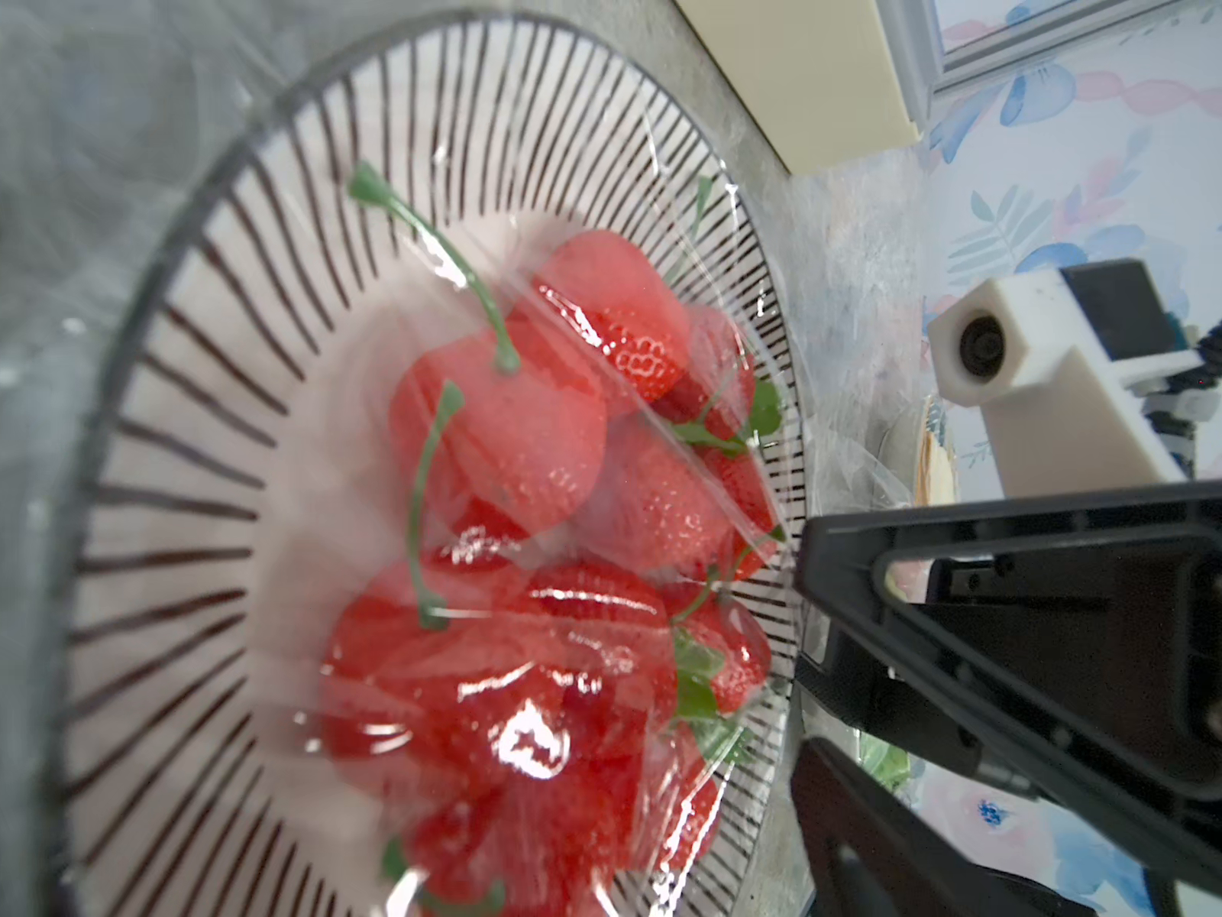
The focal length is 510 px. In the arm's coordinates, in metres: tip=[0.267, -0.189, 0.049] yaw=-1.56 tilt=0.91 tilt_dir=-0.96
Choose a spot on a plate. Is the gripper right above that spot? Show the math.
Plate: pixel (525, 135)
Where the gripper would land: (553, 756)
Gap right in the picture ≈ 0.008 m (as if seen from straight overhead; perspective puts the point's pixel left of the landing spot)
Gap up in the picture ≈ 0.118 m
Picture right, in the arm's axes = (cos(yaw), sin(yaw)) = (cos(-1.56), sin(-1.56)) = (0.011, -1.000)
Picture up, in the arm's axes = (-sin(yaw), cos(yaw)) = (1.000, 0.011)
Move = gap right × picture right + gap up × picture up = 0.008 × (0.011, -1.000) + 0.118 × (1.000, 0.011) = (0.118, -0.007) m
New position = tip + move = (0.267, -0.189) + (0.118, -0.007) = (0.385, -0.196) m
Distance to move = √(0.118² + (-0.007)²) = 0.118 m
Lined up (within 0.02 m)? 0.118 ≥ 0.02, so no
